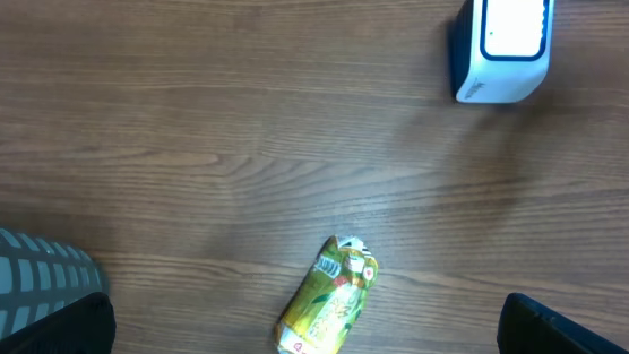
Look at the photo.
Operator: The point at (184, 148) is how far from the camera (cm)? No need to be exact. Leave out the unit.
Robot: 44
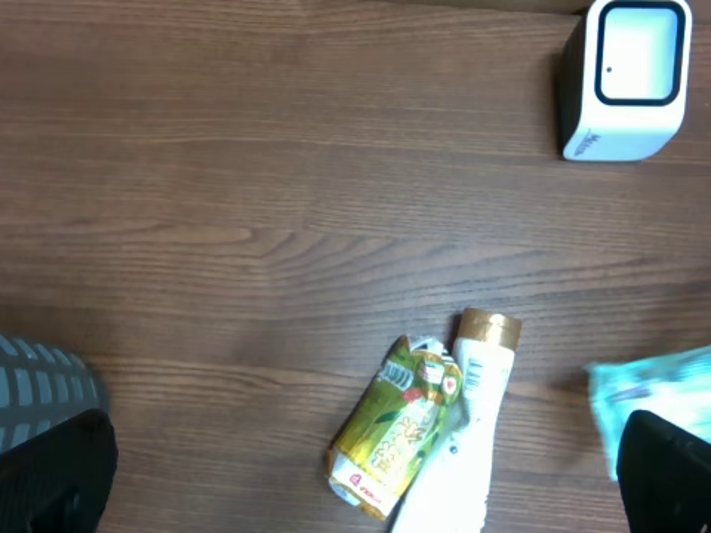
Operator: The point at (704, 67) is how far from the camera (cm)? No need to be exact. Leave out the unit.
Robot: 48
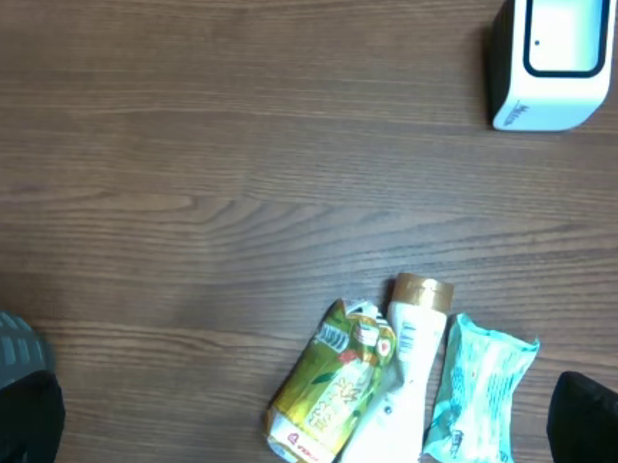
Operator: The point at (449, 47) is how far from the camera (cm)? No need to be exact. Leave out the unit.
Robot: 49
